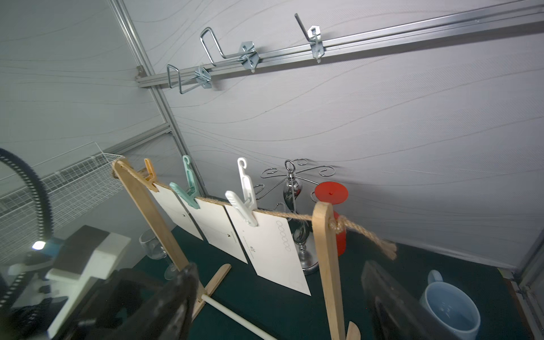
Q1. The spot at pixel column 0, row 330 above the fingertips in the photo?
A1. No

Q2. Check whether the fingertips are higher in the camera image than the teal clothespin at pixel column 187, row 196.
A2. No

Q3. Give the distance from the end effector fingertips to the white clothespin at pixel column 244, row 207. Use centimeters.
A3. Around 13.1 centimeters

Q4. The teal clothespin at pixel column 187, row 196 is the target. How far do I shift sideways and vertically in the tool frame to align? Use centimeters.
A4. Left: 14.0 centimeters, down: 8.1 centimeters

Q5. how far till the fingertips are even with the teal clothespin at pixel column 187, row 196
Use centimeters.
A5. Around 17.7 centimeters

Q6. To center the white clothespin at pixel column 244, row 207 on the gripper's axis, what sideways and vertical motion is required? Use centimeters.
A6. Left: 4.1 centimeters, down: 5.0 centimeters

